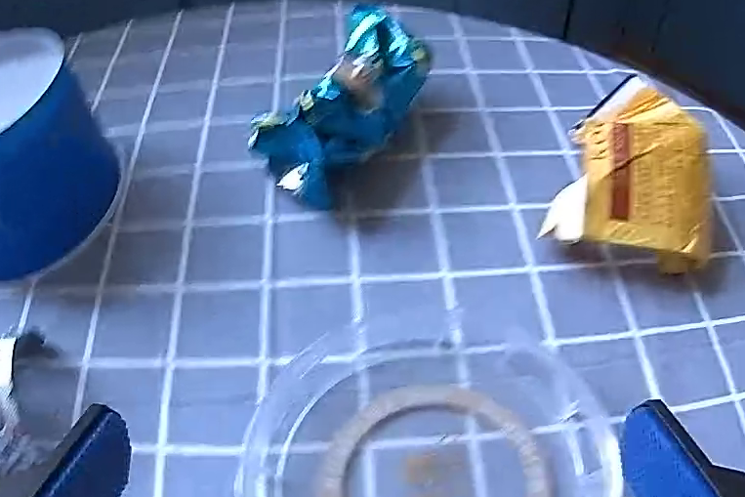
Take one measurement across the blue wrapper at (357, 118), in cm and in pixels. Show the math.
Actual size ≈ 3.0 cm
Opposite edges: (316, 83), (386, 143)
Size in the image = √((386 - 316)² + (143 - 83)²) = 92 px
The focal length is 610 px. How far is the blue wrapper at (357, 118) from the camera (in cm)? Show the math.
Depth = focal length × actual size / size in the image = 610 × 3.0 / 92 = 19.9 cm
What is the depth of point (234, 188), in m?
0.204
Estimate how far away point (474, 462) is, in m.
0.145
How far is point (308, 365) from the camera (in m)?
0.162
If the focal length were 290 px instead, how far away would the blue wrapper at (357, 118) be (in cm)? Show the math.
Depth = focal length × actual size / size in the image = 290 × 3.0 / 92 = 9.5 cm
